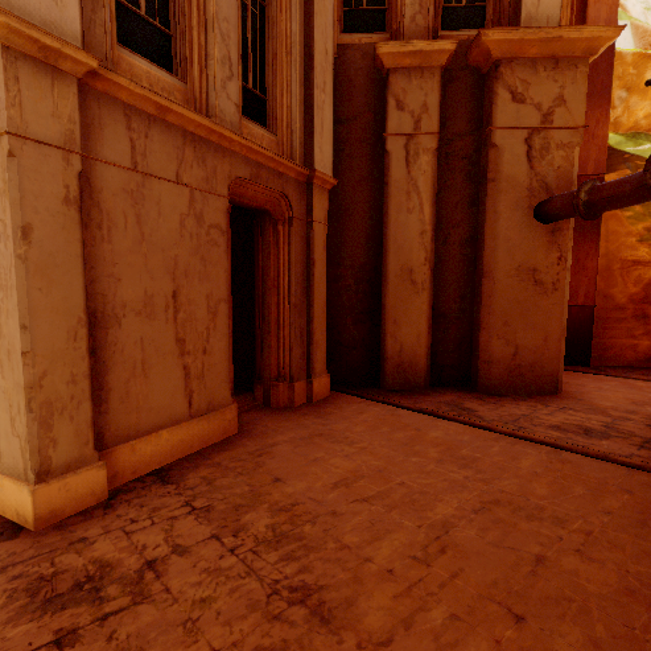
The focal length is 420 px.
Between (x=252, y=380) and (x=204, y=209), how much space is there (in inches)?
155

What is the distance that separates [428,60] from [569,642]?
10.2 m

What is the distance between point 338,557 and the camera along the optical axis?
3.60 m

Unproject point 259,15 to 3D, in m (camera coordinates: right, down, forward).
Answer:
(-1.18, -5.50, 7.71)

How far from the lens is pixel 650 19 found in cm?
1619

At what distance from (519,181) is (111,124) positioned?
8.00 meters

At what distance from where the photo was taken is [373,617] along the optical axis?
115 inches

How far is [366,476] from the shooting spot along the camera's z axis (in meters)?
5.24

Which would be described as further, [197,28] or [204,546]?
[197,28]

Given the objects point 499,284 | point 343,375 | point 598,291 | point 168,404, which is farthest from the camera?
point 598,291

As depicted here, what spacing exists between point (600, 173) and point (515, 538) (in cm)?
1270

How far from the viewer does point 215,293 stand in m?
6.34

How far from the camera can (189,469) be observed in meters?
5.39

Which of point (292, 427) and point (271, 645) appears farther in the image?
point (292, 427)

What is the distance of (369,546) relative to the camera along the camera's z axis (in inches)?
149

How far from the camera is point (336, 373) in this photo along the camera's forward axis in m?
10.4

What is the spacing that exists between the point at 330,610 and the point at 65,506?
2.94m

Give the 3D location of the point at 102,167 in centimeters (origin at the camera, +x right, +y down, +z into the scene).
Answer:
(-245, -173, 468)

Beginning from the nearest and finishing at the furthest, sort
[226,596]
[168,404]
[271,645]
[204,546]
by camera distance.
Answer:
[271,645] → [226,596] → [204,546] → [168,404]

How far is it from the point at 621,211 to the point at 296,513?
1462cm

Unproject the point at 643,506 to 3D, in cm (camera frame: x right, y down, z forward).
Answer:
(345, 197, 455)

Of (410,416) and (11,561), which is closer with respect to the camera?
(11,561)

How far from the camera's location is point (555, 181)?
9.25m
